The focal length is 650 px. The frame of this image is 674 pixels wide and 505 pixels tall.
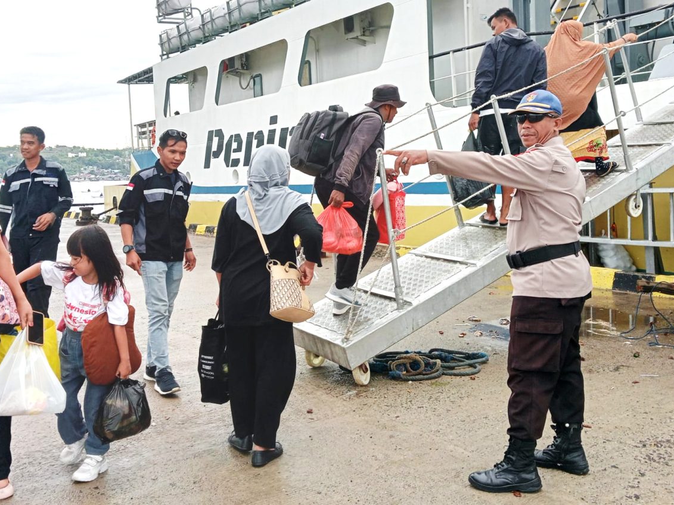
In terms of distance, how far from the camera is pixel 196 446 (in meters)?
3.58

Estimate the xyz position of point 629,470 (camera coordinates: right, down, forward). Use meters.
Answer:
(1.35, 1.01, 3.03)

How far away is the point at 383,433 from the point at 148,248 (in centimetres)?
200

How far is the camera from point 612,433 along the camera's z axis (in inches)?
136

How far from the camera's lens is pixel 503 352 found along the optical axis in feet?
16.6

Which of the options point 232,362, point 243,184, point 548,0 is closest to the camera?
point 232,362

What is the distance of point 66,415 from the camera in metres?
3.29

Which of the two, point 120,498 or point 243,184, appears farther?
point 243,184

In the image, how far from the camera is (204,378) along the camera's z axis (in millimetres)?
3507

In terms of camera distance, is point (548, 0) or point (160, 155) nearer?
point (160, 155)

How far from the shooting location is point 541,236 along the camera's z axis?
9.46 ft

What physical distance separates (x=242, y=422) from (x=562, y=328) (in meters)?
1.69

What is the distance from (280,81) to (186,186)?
9.36m

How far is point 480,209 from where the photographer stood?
8.73 meters

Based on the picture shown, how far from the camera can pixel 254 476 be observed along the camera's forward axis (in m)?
3.19

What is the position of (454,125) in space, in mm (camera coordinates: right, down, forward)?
(1637, -1766, 9124)

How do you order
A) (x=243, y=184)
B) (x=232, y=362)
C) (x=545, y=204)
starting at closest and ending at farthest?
1. (x=545, y=204)
2. (x=232, y=362)
3. (x=243, y=184)

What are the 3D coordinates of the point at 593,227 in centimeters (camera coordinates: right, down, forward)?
(304, -29, 777)

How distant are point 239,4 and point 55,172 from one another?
945 cm

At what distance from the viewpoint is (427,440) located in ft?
11.4

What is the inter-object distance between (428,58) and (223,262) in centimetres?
670

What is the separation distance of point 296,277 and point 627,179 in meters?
3.16

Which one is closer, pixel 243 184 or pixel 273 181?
pixel 273 181
